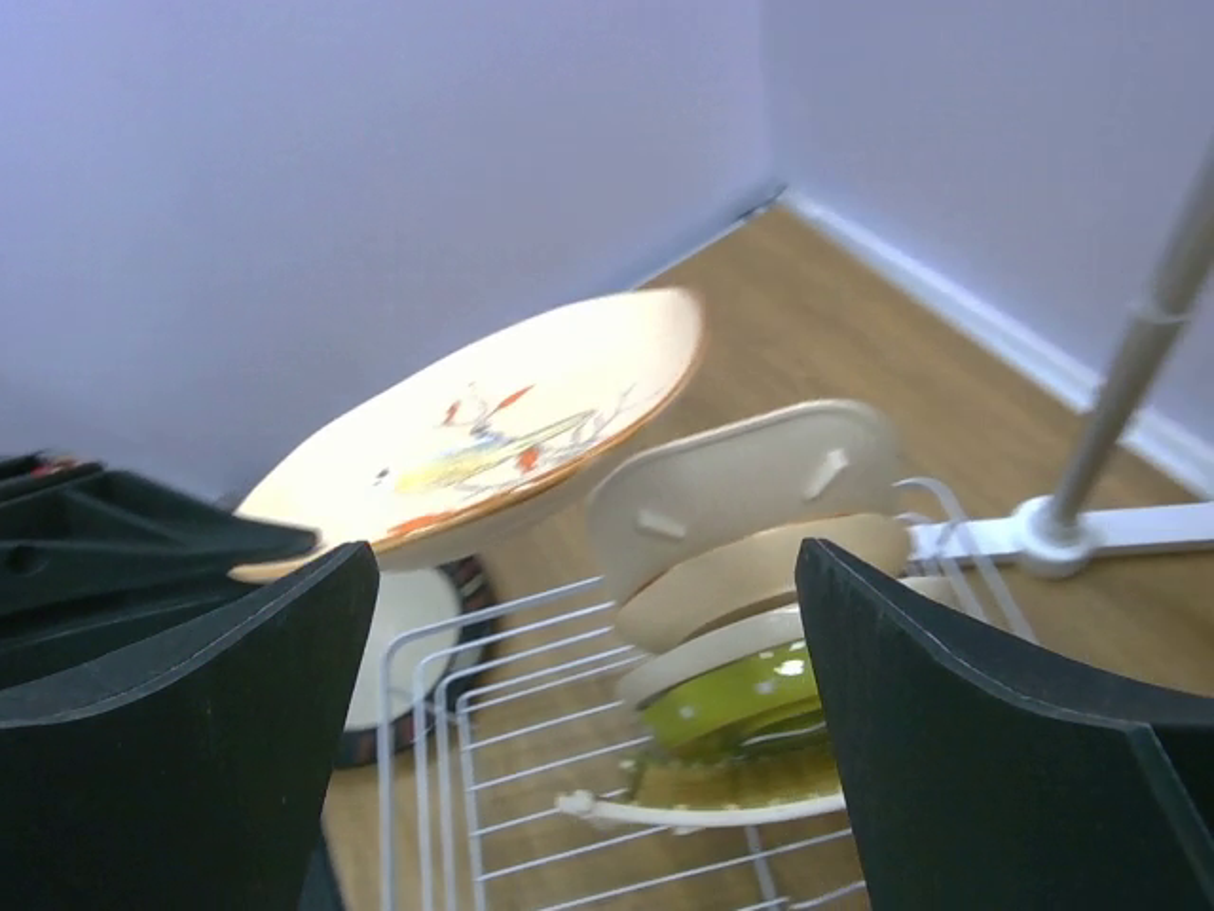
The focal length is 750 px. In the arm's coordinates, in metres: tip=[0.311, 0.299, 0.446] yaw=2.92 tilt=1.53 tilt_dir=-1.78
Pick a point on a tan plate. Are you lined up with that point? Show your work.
Tan plate: pixel (740, 579)
Spot straight below the gripper: (722, 808)
Offset right in the picture ≈ 0.019 m
Offset up in the picture ≈ 0.120 m
Picture right, in the arm's axes = (cos(yaw), sin(yaw)) = (cos(2.92), sin(2.92)) = (-0.976, 0.220)
Picture up, in the arm's axes = (-sin(yaw), cos(yaw)) = (-0.220, -0.976)
Move = offset right × picture right + offset up × picture up = 0.019 × (-0.976, 0.220) + 0.120 × (-0.220, -0.976) = (-0.045, -0.113) m
Target = tip + move = (0.311, 0.299) + (-0.045, -0.113) = (0.266, 0.186) m
Length of the move = √((-0.045)² + (-0.113)²) = 0.122 m
Lined up (within 0.02 m)? 0.122 ≥ 0.02, so no
